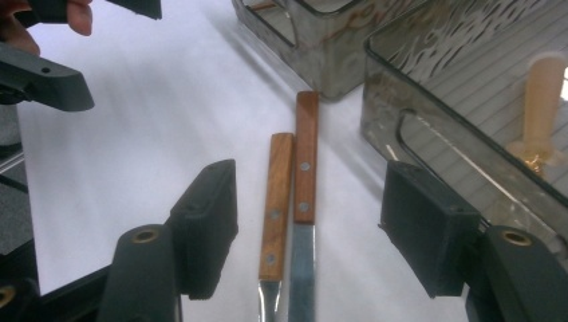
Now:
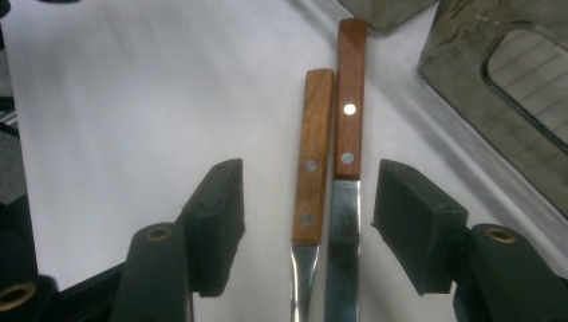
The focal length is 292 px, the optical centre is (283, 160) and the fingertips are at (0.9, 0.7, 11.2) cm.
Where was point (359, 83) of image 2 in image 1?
[312, 144]
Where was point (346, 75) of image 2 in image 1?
[302, 138]
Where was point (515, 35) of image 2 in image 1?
[409, 117]
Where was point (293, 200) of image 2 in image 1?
[260, 243]
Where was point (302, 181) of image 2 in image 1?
[266, 228]
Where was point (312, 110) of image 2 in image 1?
[275, 168]
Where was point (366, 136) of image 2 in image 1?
[319, 187]
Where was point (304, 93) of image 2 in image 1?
[269, 153]
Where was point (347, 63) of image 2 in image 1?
[303, 128]
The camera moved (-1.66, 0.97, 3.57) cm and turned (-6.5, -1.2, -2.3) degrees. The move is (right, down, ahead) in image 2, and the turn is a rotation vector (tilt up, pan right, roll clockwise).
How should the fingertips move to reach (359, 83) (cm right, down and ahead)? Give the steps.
Same point in image 1: (312, 144)
Lens distortion: small
With the camera's turn undone = (312, 144) rotated by (6.5, 1.2, 2.3) degrees = (320, 112)
Shift in x = 320 - 359 = -39 px
Pixels from centre = 320 - 283 = 37 px
Depth = (focal length * move right - pixels from centre * move ahead) / shift = (292 * (-1.66) - 37 * 3.57) / (-39) = (-484.72 - 132.09) / (-39) = -616.81 / (-39) = 15.8 cm
Right of the camera = (x - centre x) * depth / focal length = (359 - 283) * 15.8 / 292 = 4.1 cm
Down from the camera = (y - centre y) * depth / focal length = (83 - 160) * 15.8 / 292 = -4.2 cm
From the fingertips = (right, down, depth) - fingertips = (4.1, -4.2, 15.8) - (0.9, 0.7, 11.2) = (3.2, -4.9, 4.6) cm
Is that point where the fingertips would close? no
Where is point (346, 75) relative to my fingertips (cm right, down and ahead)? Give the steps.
Same point in image 1: (302, 138)
Lens distortion: small
With the camera's turn undone = (302, 138) rotated by (6.5, 1.2, 2.3) degrees = (310, 105)
Shift in x = 310 - 346 = -36 px
Pixels from centre = 310 - 283 = 27 px
Depth = (focal length * move right - pixels from centre * move ahead) / shift = (292 * (-1.66) - 27 * 3.57) / (-36) = (-484.72 - 96.39) / (-36) = -581.11 / (-36) = 16.1 cm
Right of the camera = (x - centre x) * depth / focal length = (346 - 283) * 16.1 / 292 = 3.5 cm
Down from the camera = (y - centre y) * depth / focal length = (75 - 160) * 16.1 / 292 = -4.7 cm
From the fingertips = (right, down, depth) - fingertips = (3.5, -4.7, 16.1) - (0.9, 0.7, 11.2) = (2.6, -5.4, 4.9) cm
Is that point where the fingertips would close? no
